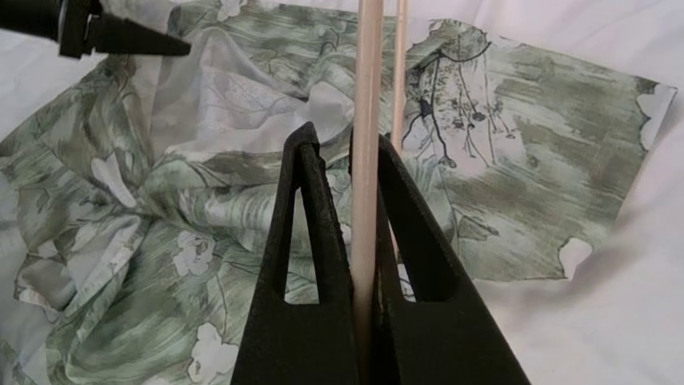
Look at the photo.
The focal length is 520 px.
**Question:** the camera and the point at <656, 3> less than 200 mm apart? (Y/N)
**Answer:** N

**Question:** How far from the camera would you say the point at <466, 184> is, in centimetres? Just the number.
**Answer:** 32.2

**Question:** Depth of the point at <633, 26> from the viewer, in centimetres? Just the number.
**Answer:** 33.4

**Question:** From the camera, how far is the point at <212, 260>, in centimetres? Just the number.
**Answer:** 36.3

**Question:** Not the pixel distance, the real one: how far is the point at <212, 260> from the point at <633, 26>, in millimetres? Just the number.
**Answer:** 316

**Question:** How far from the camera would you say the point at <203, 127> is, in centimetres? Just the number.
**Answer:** 40.8

